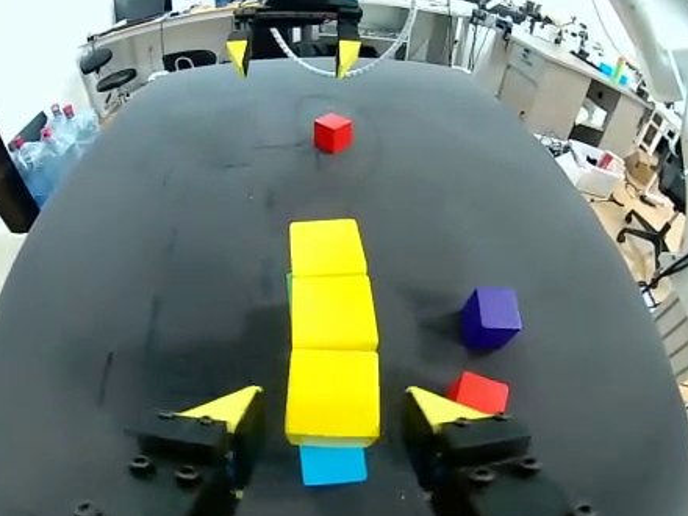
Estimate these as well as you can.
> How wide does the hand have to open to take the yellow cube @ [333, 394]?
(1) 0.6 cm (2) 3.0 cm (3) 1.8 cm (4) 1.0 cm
(2) 3.0 cm
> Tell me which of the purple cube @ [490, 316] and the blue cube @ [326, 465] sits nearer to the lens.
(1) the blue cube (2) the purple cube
(1) the blue cube
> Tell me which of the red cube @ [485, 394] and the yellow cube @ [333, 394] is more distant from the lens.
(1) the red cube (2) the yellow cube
(1) the red cube
